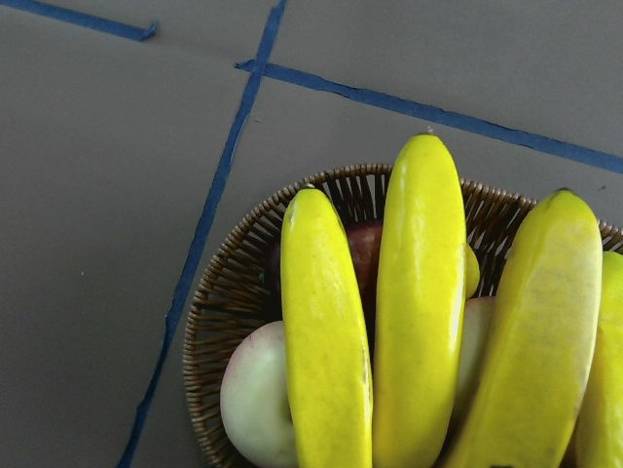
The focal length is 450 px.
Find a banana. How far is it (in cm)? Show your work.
Location: (327, 353)
Endpoints: (285, 331), (364, 326)
Span in the image = √((364 - 285)² + (331 - 326)²) = 79 px
Physical span ≈ 3.6 cm
Depth = focal length · physical span / span in the image = 450 · 3.6 / 79 = 20.5 cm
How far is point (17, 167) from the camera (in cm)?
34.3
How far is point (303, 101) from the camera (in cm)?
31.5
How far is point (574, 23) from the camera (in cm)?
29.4
